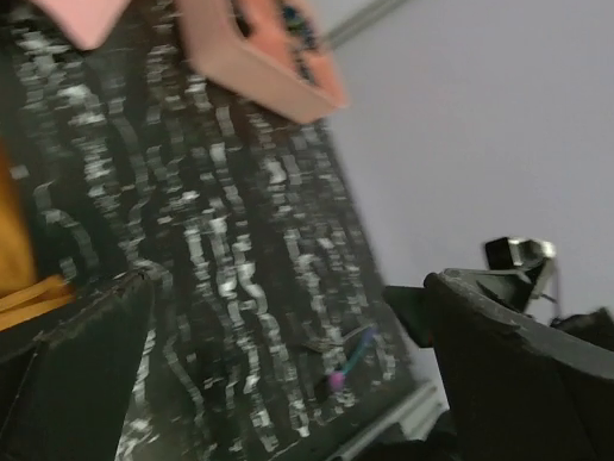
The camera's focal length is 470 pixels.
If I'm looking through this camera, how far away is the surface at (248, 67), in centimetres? approximately 62.9 cm
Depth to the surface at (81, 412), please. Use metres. approximately 0.099 m
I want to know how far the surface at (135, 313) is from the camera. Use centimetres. approximately 13.0 cm
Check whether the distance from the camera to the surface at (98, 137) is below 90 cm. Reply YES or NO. YES
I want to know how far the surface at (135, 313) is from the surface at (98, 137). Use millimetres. approximately 354 mm
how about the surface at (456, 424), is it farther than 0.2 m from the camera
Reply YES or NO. NO
